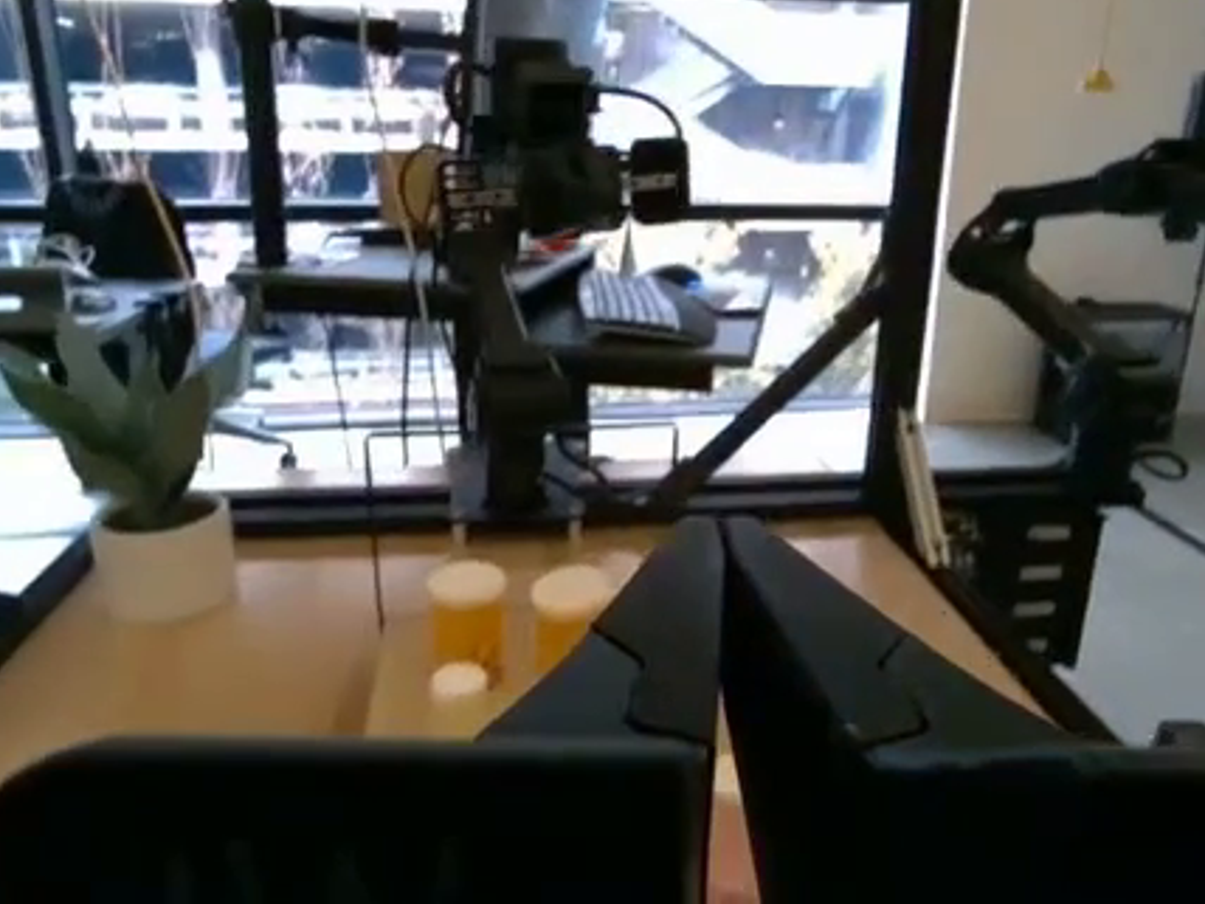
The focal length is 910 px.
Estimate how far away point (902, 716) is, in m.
0.06
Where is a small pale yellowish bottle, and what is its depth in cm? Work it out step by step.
Position in the image: (465, 584)
Edge pixels: (430, 620), (501, 622)
Size in pixels = sqrt((501 - 430)^2 + (622 - 620)^2) = 71 px
Actual size: about 4.1 cm
Depth = focal length * actual size / size in pixels = 910 * 4.1 / 71 = 52.5 cm
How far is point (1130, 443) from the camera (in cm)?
91.8
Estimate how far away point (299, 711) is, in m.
0.59
